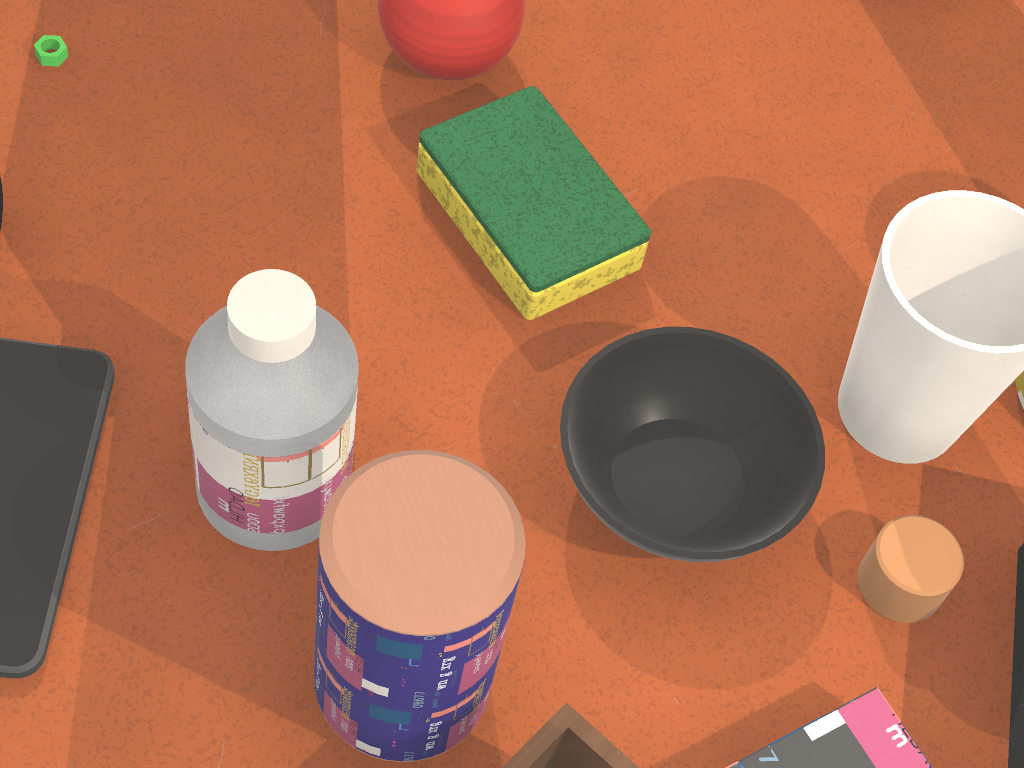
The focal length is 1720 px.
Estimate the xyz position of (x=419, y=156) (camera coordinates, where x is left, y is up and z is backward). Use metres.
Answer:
(0.041, 0.101, -0.766)

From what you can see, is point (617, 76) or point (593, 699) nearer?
point (593, 699)

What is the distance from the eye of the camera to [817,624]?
0.680 metres

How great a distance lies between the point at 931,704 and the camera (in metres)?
0.667

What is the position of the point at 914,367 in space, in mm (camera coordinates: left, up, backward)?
(-154, 6, -658)

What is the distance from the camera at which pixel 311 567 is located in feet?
2.194

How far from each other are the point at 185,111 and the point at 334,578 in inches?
12.67

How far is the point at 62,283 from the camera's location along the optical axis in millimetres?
726

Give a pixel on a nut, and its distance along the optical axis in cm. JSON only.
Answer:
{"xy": [48, 45], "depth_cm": 79.1}

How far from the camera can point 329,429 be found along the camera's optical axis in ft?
2.000

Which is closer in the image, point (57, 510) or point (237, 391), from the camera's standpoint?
point (237, 391)

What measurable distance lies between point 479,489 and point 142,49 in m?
0.348

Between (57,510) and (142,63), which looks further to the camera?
(142,63)

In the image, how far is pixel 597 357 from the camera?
2.273 ft

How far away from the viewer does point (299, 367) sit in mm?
592

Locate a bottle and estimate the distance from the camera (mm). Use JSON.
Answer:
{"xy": [271, 411], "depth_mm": 594}

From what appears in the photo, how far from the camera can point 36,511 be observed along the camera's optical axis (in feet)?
2.163

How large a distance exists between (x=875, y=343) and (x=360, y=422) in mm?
210

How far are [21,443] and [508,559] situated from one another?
23.4 centimetres
